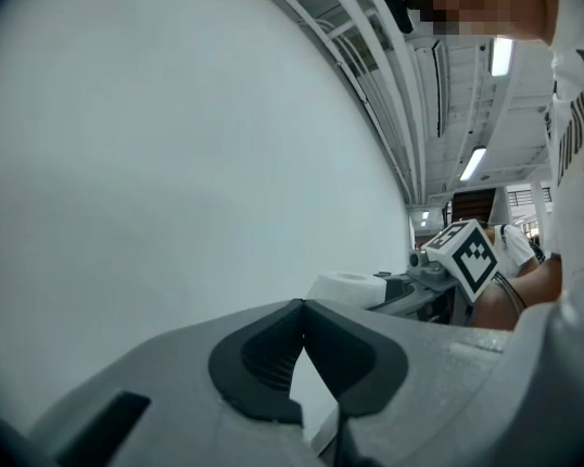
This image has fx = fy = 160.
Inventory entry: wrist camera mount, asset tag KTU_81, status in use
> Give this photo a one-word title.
Gripper
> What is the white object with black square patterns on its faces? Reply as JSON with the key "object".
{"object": "marker cube"}
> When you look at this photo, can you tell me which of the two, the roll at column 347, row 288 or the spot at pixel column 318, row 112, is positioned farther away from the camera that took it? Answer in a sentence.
The spot at pixel column 318, row 112 lies farther out.
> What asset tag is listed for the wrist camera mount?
KTU_81
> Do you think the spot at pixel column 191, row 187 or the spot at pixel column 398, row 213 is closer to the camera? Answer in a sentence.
The spot at pixel column 191, row 187 is nearer.
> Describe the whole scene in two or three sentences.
A gripper with dark fingers is seen up close at the bottom of the view, with a plain pale wall filling the left side. On the right are people in white shirts and a white block with black square markings. Pipes and bright lights run along the ceiling above them.
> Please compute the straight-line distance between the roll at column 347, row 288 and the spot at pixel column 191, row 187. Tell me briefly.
Roughly 28.5 centimetres.
